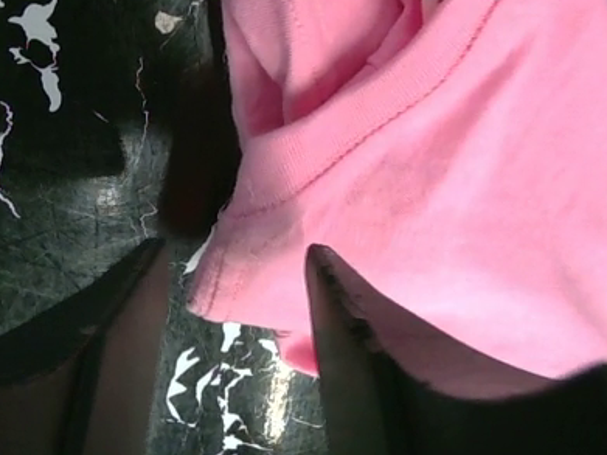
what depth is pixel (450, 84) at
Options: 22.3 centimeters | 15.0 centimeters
15.0 centimeters

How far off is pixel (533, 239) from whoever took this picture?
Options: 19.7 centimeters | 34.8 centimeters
19.7 centimeters

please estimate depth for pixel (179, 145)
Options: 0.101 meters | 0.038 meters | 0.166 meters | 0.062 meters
0.166 meters

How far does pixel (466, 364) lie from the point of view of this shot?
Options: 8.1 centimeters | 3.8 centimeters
8.1 centimeters

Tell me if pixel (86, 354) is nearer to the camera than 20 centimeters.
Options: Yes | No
Yes

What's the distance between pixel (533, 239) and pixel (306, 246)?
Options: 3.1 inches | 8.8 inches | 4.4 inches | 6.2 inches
3.1 inches

